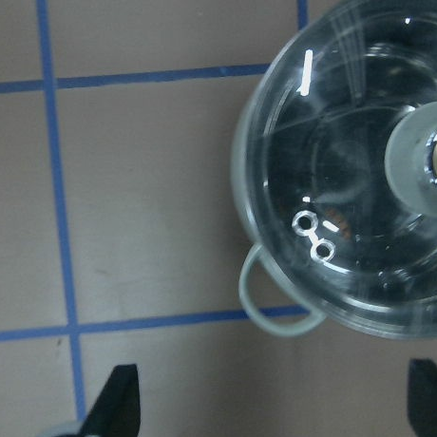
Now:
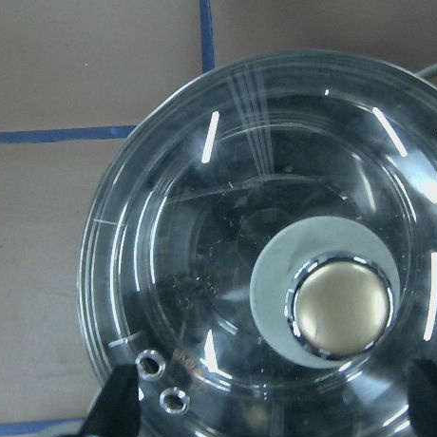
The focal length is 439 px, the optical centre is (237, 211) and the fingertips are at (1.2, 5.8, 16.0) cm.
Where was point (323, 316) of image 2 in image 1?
out of view
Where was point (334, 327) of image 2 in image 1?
out of view
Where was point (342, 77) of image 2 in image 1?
[433, 2]
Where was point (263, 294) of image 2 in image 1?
[398, 159]
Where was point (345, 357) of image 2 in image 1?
out of view
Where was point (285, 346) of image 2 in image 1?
[413, 198]
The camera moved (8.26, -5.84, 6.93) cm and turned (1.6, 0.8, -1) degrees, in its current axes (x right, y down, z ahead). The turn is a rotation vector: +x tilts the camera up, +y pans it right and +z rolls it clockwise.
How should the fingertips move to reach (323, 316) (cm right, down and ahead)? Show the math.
In image 1: out of view, so can't triangulate
Estimated depth: about 17.3 cm
Right of the camera = (x - centre x) * depth / focal length = (323 - 237) * 17.3 / 439 = 3.4 cm
Down from the camera = (y - centre y) * depth / focal length = (316 - 211) * 17.3 / 439 = 4.1 cm
Offset = (right, down, depth) - fingertips = (3.4, 4.1, 17.3) - (1.2, 5.8, 16.0) = (2.2, -1.7, 1.3) cm
Between the fingers? maybe
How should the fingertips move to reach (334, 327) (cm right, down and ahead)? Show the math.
In image 1: out of view, so can't triangulate
Estimated depth: about 17.2 cm
Right of the camera = (x - centre x) * depth / focal length = (334 - 237) * 17.2 / 439 = 3.8 cm
Down from the camera = (y - centre y) * depth / focal length = (327 - 211) * 17.2 / 439 = 4.5 cm
Offset = (right, down, depth) - fingertips = (3.8, 4.5, 17.2) - (1.2, 5.8, 16.0) = (2.6, -1.3, 1.2) cm
Between the fingers? maybe
